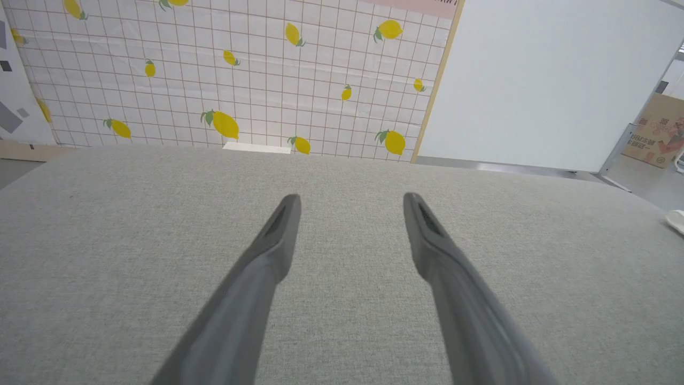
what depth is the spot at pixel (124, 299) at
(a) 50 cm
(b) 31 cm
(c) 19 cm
c
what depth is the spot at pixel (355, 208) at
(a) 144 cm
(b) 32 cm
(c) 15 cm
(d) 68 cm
b
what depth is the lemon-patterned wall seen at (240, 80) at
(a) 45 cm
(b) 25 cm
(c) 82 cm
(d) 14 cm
c
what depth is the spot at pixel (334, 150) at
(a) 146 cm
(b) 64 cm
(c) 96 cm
c
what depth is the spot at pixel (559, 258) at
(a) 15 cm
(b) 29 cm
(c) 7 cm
b
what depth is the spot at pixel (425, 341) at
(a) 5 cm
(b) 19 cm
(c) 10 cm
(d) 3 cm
b
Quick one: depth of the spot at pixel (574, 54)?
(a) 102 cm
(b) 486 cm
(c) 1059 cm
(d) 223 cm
a
